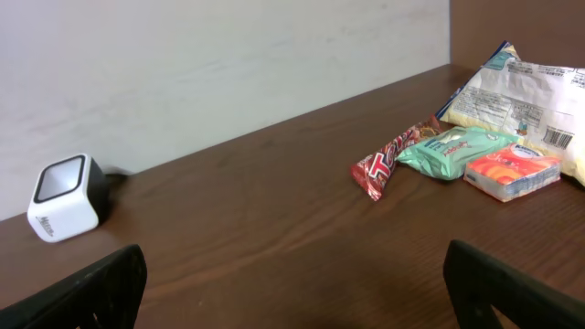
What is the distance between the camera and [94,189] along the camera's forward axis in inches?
18.56

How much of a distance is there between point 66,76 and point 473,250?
0.61 m

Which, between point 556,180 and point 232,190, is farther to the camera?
point 232,190

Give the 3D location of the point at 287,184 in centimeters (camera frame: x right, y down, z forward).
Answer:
(-0.3, 3.0, 42.8)

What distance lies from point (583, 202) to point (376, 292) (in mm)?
213

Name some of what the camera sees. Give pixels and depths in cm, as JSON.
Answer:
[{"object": "printed barcode", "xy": [558, 137], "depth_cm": 30.2}]

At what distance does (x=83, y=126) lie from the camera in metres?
0.53

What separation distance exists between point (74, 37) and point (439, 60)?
27.73 inches

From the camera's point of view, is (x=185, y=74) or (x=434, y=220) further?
(x=185, y=74)

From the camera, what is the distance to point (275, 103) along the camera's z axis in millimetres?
602

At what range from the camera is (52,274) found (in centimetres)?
39.5

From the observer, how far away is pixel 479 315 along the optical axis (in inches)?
3.22

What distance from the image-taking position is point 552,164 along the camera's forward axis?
0.968ft

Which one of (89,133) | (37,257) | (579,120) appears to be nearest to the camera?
(579,120)

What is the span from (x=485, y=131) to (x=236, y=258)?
1.132 feet

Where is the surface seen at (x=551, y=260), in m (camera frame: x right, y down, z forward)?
(0.211, 0.078, 0.237)

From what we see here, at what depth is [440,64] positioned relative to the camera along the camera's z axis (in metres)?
0.66

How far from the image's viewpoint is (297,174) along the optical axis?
44.1cm
